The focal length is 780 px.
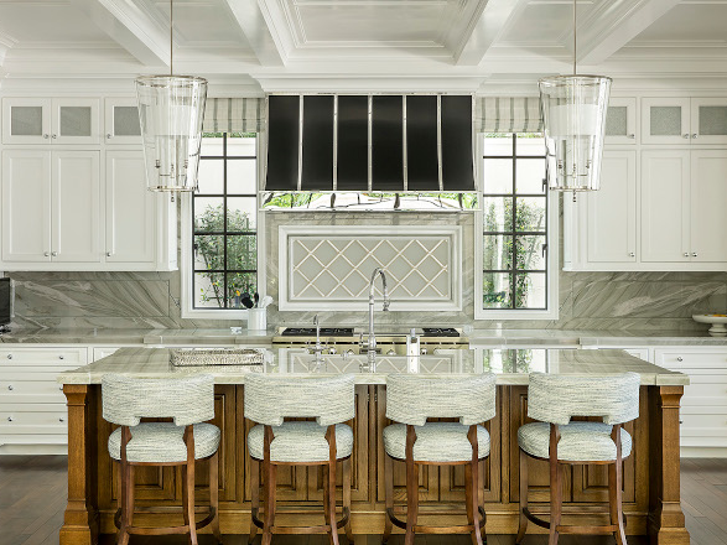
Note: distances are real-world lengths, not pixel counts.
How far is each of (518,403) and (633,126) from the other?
3117mm

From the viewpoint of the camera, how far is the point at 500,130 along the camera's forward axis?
6560mm

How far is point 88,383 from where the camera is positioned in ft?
13.4

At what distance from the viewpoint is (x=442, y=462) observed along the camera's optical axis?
3768 mm

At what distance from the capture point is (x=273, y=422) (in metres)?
3.76

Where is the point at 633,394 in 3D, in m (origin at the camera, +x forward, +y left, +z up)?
(3.84, -1.34, -0.61)

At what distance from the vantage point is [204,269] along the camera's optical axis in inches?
271

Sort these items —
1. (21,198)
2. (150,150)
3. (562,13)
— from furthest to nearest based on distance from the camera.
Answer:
(21,198) > (562,13) > (150,150)

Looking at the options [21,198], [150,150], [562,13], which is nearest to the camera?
[150,150]

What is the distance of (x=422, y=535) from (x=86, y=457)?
6.21ft

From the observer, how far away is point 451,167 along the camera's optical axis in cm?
618

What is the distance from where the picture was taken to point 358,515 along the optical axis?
4.28m

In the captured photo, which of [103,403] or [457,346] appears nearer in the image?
[103,403]

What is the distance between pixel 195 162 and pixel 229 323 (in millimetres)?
3266

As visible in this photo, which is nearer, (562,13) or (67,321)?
(562,13)

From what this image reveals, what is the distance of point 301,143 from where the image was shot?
6.22 m

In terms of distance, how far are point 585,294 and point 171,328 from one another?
3.62 metres

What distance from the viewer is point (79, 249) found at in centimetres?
636

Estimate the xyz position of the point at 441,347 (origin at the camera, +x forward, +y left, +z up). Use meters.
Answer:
(5.99, -0.60, -0.58)

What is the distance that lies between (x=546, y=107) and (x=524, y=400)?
1.64 metres

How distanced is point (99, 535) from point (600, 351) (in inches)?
125

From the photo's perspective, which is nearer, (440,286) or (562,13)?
(562,13)

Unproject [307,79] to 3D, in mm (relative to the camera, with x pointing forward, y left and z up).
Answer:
(6242, 448, 1549)
